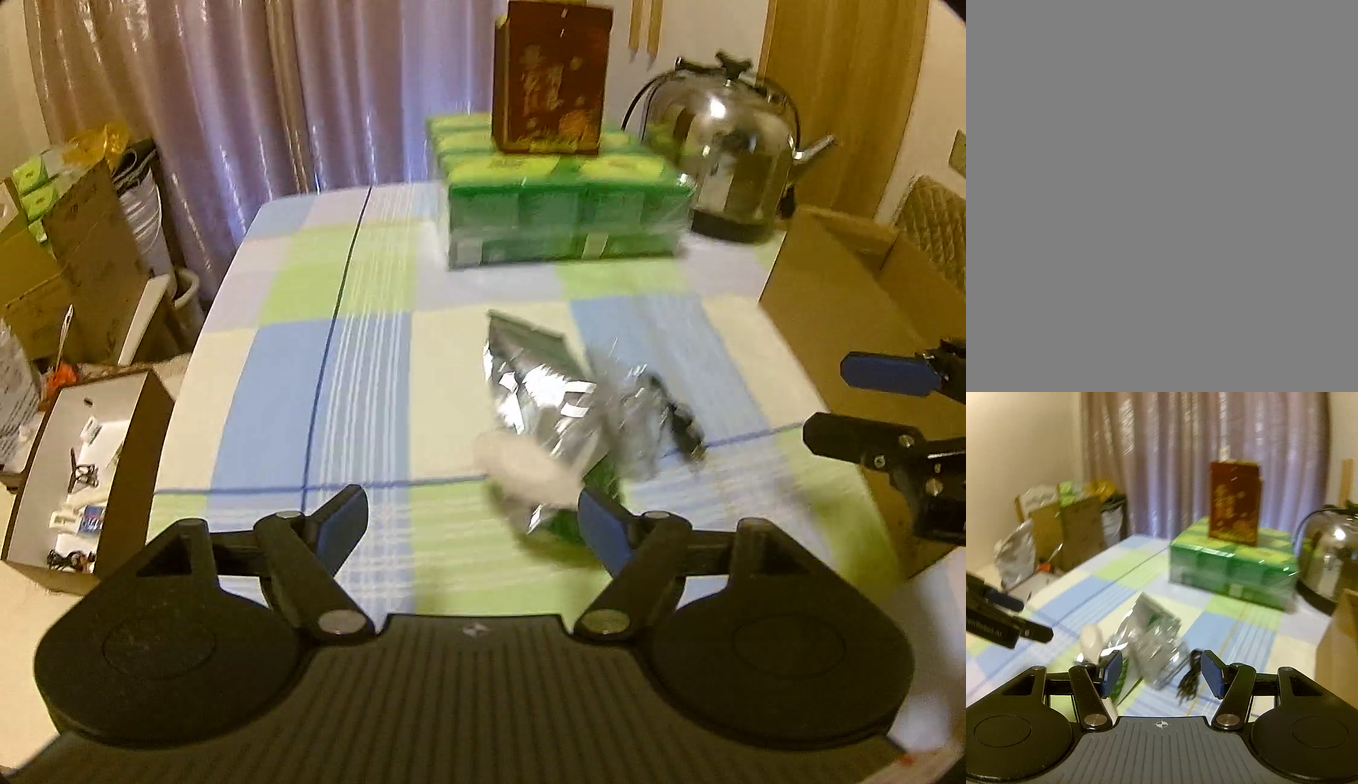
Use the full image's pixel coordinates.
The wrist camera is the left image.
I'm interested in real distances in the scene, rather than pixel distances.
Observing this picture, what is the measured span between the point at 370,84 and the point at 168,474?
1199mm

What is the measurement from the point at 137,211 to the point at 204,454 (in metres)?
1.045

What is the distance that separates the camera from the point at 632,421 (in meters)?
0.257

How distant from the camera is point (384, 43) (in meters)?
0.972

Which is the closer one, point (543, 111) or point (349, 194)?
point (543, 111)

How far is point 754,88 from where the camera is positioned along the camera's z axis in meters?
0.410

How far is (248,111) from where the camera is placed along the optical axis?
0.949 meters

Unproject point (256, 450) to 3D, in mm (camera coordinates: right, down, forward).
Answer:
(-156, 47, 291)

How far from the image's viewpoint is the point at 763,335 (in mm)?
384

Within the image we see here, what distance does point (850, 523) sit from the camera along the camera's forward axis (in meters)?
0.248

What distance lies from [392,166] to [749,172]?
106.3cm

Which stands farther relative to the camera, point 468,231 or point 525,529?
point 468,231

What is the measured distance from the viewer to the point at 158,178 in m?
0.981

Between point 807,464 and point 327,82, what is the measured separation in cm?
135.3

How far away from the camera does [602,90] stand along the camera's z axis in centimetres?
35.7

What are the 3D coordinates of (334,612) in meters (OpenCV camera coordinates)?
(-0.023, 0.036, 0.063)

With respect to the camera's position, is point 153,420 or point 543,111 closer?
point 543,111
